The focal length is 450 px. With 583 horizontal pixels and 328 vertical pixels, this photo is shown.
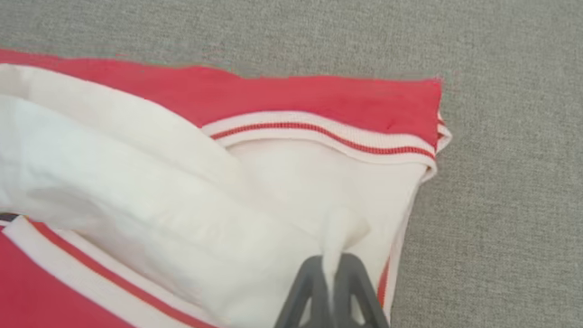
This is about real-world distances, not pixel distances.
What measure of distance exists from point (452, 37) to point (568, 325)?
15.9cm

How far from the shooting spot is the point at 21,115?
13.9cm

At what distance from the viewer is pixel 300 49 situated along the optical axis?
241 mm

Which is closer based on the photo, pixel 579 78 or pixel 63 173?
pixel 63 173

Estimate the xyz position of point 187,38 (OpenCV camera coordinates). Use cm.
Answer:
(-5.0, -6.0, 24.5)

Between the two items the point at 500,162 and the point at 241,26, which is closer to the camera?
the point at 500,162

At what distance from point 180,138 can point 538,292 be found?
6.32 inches

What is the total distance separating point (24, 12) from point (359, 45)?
16.8 cm

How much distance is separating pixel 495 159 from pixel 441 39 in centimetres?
7.5

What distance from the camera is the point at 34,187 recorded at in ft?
0.46

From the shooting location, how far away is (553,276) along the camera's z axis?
18.4 centimetres

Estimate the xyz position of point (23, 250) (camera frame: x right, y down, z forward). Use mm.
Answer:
(-106, 35, 187)

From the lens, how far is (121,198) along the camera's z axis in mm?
133

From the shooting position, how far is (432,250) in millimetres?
191

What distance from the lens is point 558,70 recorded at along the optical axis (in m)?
0.24

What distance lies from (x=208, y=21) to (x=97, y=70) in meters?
0.06

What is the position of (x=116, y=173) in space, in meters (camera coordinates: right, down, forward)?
(-0.049, 0.003, 0.135)

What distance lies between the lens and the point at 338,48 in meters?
0.24

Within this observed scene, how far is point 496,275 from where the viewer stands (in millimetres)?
185

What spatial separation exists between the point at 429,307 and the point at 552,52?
163mm

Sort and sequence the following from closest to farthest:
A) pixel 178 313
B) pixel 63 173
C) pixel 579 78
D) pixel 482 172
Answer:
pixel 63 173 < pixel 178 313 < pixel 482 172 < pixel 579 78

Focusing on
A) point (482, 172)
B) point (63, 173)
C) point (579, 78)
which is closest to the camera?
point (63, 173)
